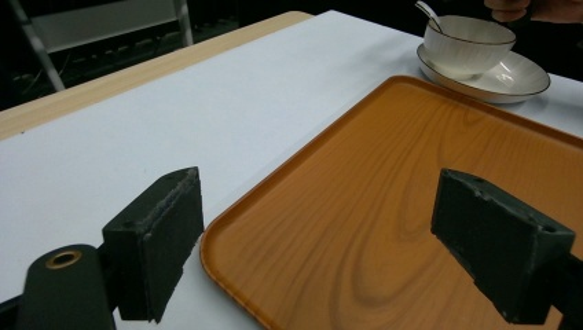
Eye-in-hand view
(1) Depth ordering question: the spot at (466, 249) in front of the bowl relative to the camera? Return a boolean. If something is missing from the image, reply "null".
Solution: True
